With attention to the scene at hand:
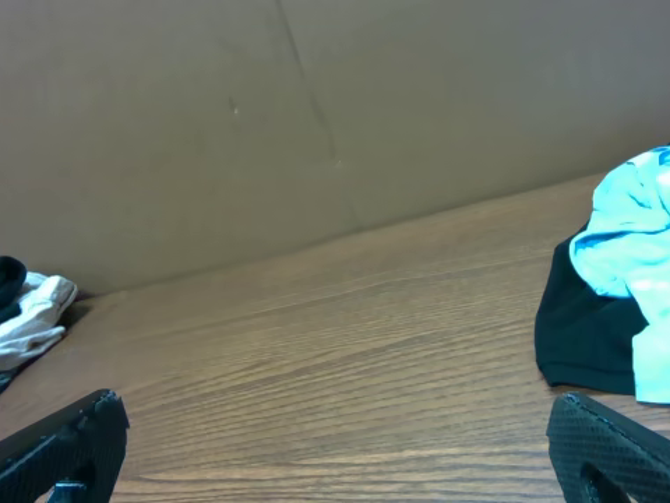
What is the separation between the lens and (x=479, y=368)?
34.6 cm

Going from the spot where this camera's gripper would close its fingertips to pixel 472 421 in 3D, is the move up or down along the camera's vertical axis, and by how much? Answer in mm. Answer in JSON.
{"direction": "down", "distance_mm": 81}

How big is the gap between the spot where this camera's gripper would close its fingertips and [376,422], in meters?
0.259

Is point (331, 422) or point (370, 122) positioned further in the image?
point (370, 122)

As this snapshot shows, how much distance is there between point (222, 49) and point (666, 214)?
498 mm

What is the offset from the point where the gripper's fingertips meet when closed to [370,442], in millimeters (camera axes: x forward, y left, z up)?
(225, -25, -100)

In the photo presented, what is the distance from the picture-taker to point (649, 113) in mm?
522

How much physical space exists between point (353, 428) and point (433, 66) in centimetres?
40.4

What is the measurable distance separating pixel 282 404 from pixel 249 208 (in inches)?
13.11

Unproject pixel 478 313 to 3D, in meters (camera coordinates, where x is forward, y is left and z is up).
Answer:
(0.404, -0.128, -0.055)

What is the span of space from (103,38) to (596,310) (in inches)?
23.78

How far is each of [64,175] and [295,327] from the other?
0.436 meters

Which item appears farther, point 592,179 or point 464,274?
point 592,179

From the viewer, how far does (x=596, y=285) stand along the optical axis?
14.37 inches

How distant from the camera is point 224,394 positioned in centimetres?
42.7

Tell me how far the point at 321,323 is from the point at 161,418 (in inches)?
7.04

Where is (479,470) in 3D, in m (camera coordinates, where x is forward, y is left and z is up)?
(0.275, -0.088, -0.133)

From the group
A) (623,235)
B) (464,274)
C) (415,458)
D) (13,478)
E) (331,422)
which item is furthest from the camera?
(464,274)

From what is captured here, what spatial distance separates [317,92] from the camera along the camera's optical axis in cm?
55.2

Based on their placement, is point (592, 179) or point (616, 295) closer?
point (616, 295)

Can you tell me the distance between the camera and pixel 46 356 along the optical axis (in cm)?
64.4

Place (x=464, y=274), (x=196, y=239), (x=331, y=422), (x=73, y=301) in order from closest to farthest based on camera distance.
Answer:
(x=331, y=422), (x=464, y=274), (x=196, y=239), (x=73, y=301)

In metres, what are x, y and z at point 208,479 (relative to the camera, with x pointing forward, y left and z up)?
(0.342, 0.096, -0.173)

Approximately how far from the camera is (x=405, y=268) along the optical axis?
20.40 inches

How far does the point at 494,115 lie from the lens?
54.3cm

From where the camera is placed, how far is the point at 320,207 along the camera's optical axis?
63.6 centimetres

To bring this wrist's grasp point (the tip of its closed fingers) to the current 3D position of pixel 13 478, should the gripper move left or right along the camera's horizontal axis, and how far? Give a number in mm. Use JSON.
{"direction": "left", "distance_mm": 46}
